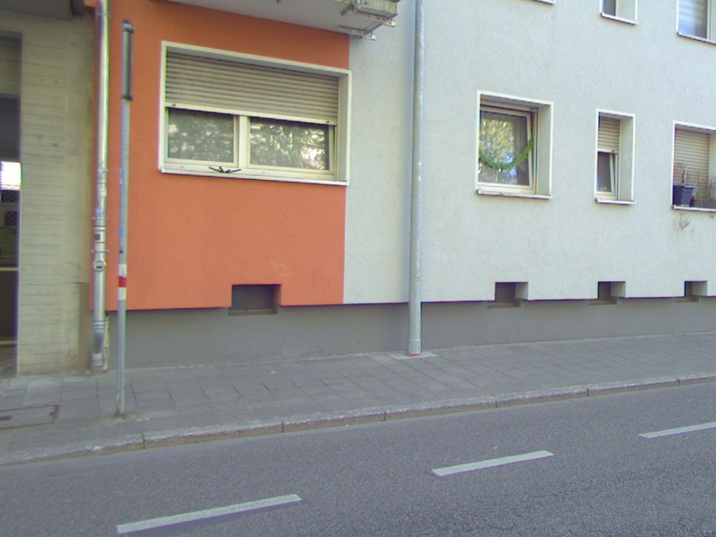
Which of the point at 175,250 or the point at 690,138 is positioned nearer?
the point at 175,250

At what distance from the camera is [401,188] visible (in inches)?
338

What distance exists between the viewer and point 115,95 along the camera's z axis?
7.17 meters

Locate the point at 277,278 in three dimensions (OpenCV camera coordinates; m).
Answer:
(-0.92, 0.11, 8.09)

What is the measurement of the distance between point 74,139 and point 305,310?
10.1ft

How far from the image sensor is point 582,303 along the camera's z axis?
32.8 ft

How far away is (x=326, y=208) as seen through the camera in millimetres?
8216

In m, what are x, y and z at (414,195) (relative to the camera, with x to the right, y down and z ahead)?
(0.72, -0.89, 8.41)

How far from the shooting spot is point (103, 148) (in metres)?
7.33

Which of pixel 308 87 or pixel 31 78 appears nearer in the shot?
pixel 31 78

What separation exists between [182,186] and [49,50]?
5.95 ft

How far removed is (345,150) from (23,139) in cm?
337

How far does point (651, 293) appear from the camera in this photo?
1058 centimetres

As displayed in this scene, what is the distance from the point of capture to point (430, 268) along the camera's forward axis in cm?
879

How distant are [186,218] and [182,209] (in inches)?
4.4

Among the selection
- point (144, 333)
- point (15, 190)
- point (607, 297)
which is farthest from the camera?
point (607, 297)

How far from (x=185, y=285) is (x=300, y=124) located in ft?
7.98

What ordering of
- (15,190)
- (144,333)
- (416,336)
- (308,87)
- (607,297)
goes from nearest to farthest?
(15,190), (144,333), (308,87), (416,336), (607,297)

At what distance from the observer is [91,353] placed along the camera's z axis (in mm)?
7459

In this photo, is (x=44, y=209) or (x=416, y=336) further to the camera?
(x=416, y=336)

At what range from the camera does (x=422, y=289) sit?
881 centimetres

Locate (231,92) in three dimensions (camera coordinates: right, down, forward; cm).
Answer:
(-146, -199, 807)

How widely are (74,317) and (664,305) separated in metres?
8.64
